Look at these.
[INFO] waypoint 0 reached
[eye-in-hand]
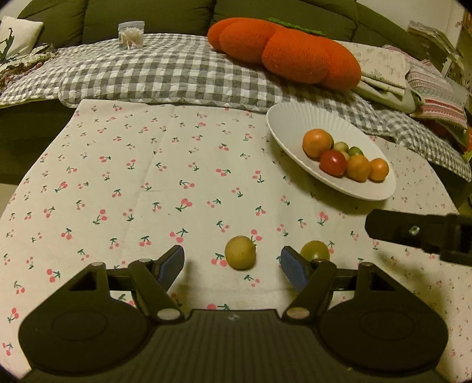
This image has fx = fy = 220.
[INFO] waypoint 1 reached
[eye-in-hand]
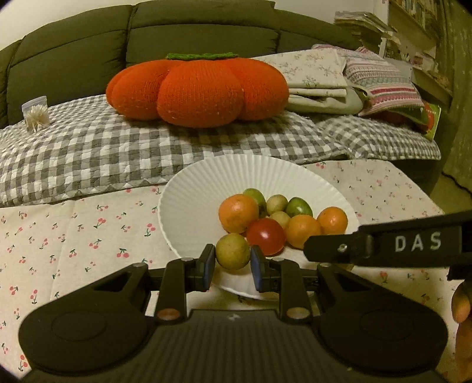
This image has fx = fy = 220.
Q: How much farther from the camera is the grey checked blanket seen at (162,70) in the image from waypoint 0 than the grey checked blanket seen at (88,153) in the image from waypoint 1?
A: 6 cm
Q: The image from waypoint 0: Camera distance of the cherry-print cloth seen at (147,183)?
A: ~22 cm
